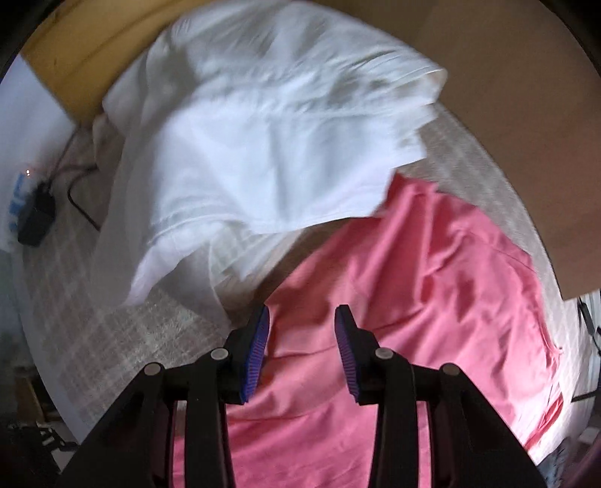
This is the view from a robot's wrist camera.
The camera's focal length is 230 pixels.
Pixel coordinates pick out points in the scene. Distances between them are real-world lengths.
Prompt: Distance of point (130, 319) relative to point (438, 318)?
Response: 9.0 inches

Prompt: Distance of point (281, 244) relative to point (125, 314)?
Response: 5.2 inches

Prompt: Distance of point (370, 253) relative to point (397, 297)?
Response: 1.3 inches

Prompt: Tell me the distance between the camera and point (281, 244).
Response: 5.4 inches

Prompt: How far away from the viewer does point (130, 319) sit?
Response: 5.2 inches

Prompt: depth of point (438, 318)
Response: 5.5 inches

